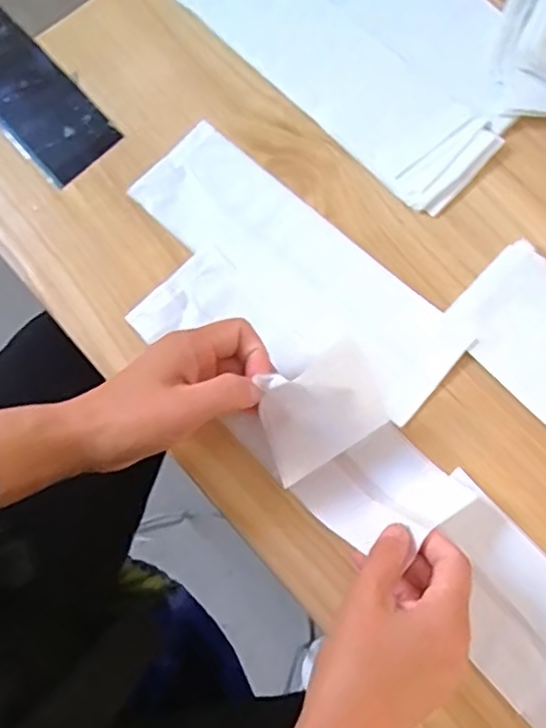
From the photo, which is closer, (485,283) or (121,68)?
(485,283)

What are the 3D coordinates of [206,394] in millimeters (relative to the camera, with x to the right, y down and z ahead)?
(-34, 16, 331)

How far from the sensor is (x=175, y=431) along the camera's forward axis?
331mm

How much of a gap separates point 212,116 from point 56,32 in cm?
14.3

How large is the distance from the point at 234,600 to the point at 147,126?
2.170 ft

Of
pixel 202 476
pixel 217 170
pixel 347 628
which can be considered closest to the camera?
pixel 347 628

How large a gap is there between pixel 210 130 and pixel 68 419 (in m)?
0.24

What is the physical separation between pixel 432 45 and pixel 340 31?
0.235 feet

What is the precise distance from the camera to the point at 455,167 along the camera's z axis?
1.399 ft

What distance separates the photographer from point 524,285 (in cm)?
40.3

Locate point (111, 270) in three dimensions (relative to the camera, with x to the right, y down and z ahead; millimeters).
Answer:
(-109, -65, 438)

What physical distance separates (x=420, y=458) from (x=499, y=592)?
92mm

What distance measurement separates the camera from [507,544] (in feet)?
1.23

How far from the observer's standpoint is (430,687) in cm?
29.6

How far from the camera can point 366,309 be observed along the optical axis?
0.42 meters

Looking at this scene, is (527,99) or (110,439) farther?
(527,99)

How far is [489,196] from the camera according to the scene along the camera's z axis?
42.6cm

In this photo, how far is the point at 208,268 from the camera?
430 mm

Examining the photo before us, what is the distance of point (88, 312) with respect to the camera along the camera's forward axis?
1.423ft

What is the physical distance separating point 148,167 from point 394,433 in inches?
9.99

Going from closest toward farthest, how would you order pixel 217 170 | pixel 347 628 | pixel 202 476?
pixel 347 628, pixel 202 476, pixel 217 170

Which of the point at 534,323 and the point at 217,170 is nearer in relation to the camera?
the point at 534,323

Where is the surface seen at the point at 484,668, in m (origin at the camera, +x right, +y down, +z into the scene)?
(0.127, 0.183, 0.371)
